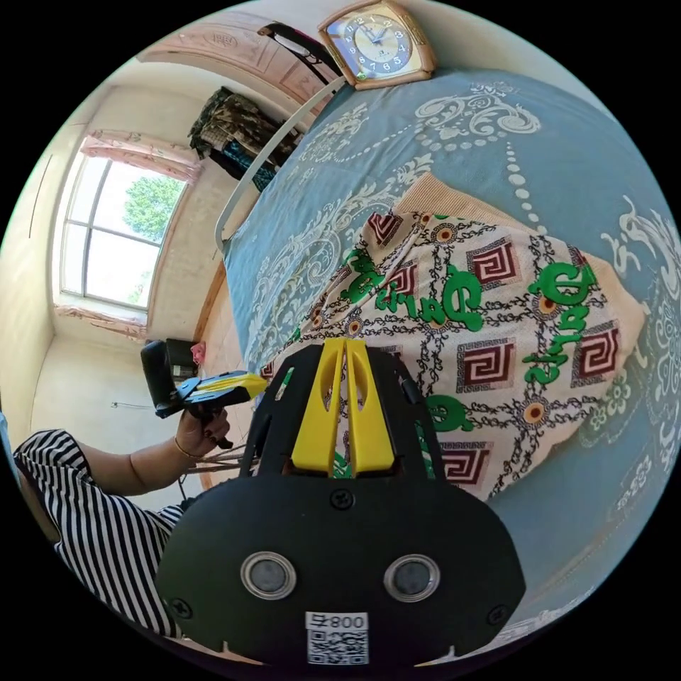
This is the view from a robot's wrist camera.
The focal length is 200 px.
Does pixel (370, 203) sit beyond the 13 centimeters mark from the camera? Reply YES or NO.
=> YES
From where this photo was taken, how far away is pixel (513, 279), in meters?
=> about 0.129 meters
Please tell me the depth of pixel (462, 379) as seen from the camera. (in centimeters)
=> about 15.2 centimeters
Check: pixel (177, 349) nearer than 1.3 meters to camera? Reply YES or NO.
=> NO
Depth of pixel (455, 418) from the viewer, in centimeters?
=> about 15.1 centimeters
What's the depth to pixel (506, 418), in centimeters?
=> about 12.3 centimeters
